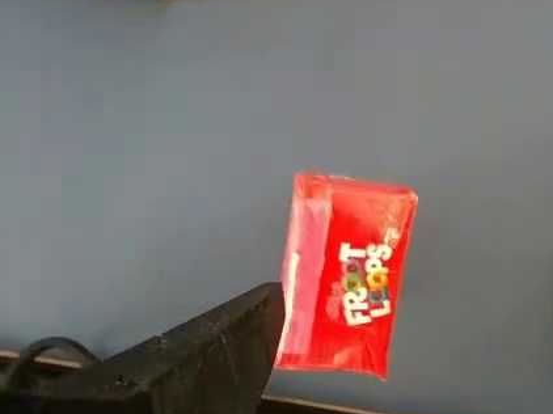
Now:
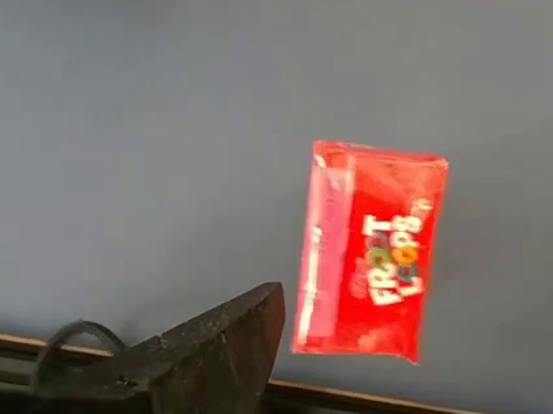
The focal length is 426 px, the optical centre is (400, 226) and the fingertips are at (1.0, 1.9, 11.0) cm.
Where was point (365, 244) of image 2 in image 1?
[341, 270]
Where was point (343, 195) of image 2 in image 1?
[322, 225]
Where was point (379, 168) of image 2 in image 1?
[355, 200]
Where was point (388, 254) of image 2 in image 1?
[362, 279]
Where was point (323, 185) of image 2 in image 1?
[302, 214]
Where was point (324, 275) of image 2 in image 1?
[301, 297]
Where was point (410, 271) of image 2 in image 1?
[381, 295]
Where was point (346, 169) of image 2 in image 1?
[324, 200]
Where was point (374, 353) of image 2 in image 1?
[346, 369]
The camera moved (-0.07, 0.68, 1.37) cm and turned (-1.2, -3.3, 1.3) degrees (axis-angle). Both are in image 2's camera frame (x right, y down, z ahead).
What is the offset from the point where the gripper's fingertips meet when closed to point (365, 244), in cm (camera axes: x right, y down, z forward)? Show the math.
In image 1: (341, 270)
Lens distortion: small
Corrected for the turn = (341, 270) rotated by (1.2, 3.3, -1.3) degrees = (367, 262)
Parallax in y = 262 − 244 = 18 px
Pixels from centre = 262 − 226 = 36 px
Depth = (focal length × move down − pixels from centre × move ahead) / parallax = (426 × 0.68 − 36 × 1.37) / 18 = (289.68 − 49.32) / 18 = 240.36 / 18 = 13.4 cm
Right of the camera = (x − centre x) × depth / focal length = (365 − 400) × 13.4 / 426 = -1.1 cm
Down from the camera = (y − centre y) × depth / focal length = (244 − 226) × 13.4 / 426 = 0.6 cm
From the fingertips = (right, down, depth) − fingertips = (-1.1, 0.6, 13.4) − (1.0, 1.9, 11.0) = (-2.1, -1.3, 2.4) cm
If I closed now, would that point be between the fingertips? no
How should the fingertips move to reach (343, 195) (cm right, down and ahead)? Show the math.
In image 1: (322, 225)
Lens distortion: small
Corrected for the turn = (322, 225) rotated by (1.2, 3.3, -1.3) degrees = (347, 218)
Parallax in y = 218 − 195 = 23 px
Pixels from centre = 218 − 226 = -8 px
Depth = (focal length × move down − pixels from centre × move ahead) / parallax = (426 × 0.68 − (-8) × 1.37) / 23 = (289.68 − (-10.96)) / 23 = 300.64 / 23 = 13.1 cm
Right of the camera = (x − centre x) × depth / focal length = (343 − 400) × 13.1 / 426 = -1.8 cm
Down from the camera = (y − centre y) × depth / focal length = (195 − 226) × 13.1 / 426 = -1.0 cm
From the fingertips = (right, down, depth) − fingertips = (-1.8, -1.0, 13.1) − (1.0, 1.9, 11.0) = (-2.8, -2.9, 2.1) cm
If I closed now, would that point be between the fingertips? no
